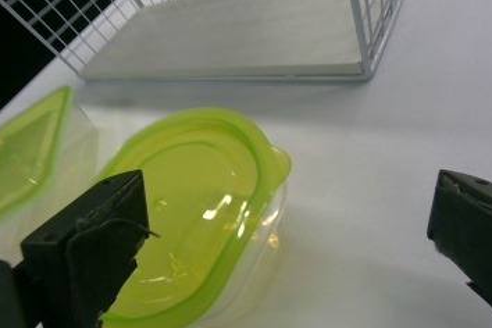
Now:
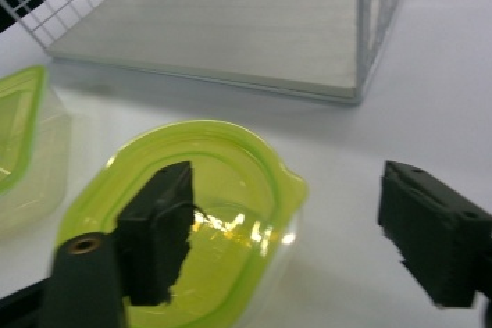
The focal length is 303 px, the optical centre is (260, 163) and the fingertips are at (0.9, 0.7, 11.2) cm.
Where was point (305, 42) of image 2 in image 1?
[309, 26]
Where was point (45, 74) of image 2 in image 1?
[70, 93]
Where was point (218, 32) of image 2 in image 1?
[228, 31]
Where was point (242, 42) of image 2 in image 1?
[250, 36]
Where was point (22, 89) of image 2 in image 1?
[51, 109]
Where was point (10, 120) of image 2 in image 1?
[41, 137]
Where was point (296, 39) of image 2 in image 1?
[301, 24]
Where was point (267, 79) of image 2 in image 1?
[273, 68]
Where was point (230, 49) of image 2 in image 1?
[238, 45]
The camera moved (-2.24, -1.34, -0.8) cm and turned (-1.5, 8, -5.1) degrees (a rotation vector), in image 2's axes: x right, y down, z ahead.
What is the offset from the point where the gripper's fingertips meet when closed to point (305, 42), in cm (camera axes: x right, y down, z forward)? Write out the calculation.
Same point in image 1: (309, 26)
Lens distortion: small
Without the rotation = (309, 26) rotated by (1.5, -8, 5.1) degrees = (279, 22)
Disparity in x = 279 − 305 = -26 px
Pixels from centre = 279 − 260 = 19 px
Depth = (focal length × move right − pixels from centre × move ahead) / disparity = (303 × (-2.24) − 19 × (-0.8)) / (-26) = (-678.72 − (-15.2)) / (-26) = -663.52 / (-26) = 25.5 cm
Right of the camera = (x − centre x) × depth / focal length = (305 − 260) × 25.5 / 303 = 3.8 cm
Down from the camera = (y − centre y) × depth / focal length = (42 − 163) × 25.5 / 303 = -10.2 cm
Offset = (right, down, depth) − fingertips = (3.8, -10.2, 25.5) − (0.9, 0.7, 11.2) = (2.9, -10.9, 14.3) cm
Is that point where the fingertips would close? no
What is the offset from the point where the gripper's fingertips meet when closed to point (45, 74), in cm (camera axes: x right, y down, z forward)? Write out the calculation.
Same point in image 1: (70, 93)
Lens distortion: small
Without the rotation = (70, 93) rotated by (1.5, -8, 5.1) degrees = (12, 56)
Disparity in x = 12 − 45 = -33 px
Pixels from centre = 12 − 260 = -248 px
Depth = (focal length × move right − pixels from centre × move ahead) / disparity = (303 × (-2.24) − (-248) × (-0.8)) / (-33) = (-678.72 − 198.4) / (-33) = -877.12 / (-33) = 26.6 cm
Right of the camera ≈ -19.1 cm
Down from the camera ≈ -7.9 cm
Offset = (right, down, depth) − fingertips = (-19.1, -7.9, 26.6) − (0.9, 0.7, 11.2) = (-20.0, -8.6, 15.4) cm
Is that point where the fingertips would close? no
